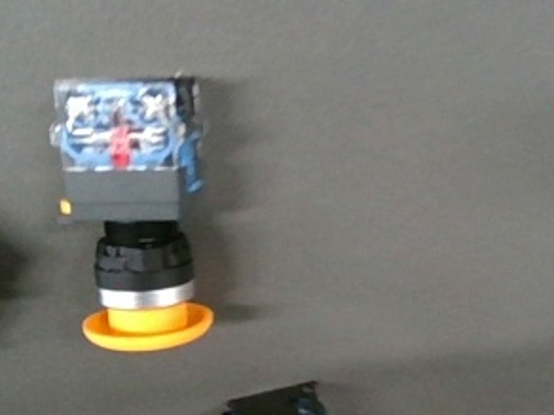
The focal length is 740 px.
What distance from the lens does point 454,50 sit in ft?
0.727

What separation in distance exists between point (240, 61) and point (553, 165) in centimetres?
10.1

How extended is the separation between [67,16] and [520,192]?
14.8 centimetres

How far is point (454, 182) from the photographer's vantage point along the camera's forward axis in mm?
230

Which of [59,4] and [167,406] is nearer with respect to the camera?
[59,4]

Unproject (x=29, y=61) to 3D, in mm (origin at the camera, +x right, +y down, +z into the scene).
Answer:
(-75, -44, 235)

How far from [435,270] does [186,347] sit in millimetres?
89

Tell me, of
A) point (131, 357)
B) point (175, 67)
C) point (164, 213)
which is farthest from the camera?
point (131, 357)

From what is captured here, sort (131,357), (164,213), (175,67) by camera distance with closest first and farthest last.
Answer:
(164,213) < (175,67) < (131,357)

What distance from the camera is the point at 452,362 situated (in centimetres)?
24.4

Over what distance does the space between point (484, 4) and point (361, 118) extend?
48 mm

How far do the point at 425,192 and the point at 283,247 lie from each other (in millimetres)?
49

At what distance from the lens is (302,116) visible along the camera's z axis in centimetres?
23.1

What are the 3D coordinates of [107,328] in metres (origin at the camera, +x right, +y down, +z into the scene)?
(-0.052, 0.037, 0.225)

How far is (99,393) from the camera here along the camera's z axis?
26.0 cm

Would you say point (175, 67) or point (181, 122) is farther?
point (175, 67)

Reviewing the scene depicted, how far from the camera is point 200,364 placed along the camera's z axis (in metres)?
0.254

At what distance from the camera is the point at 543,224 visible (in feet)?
0.756

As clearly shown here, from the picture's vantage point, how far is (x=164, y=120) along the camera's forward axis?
0.208 m

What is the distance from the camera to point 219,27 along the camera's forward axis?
0.227 m

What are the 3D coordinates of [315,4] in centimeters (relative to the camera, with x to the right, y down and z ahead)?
(1.2, -5.9, 22.3)

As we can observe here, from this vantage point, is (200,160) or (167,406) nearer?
(200,160)

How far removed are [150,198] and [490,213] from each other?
10.5cm
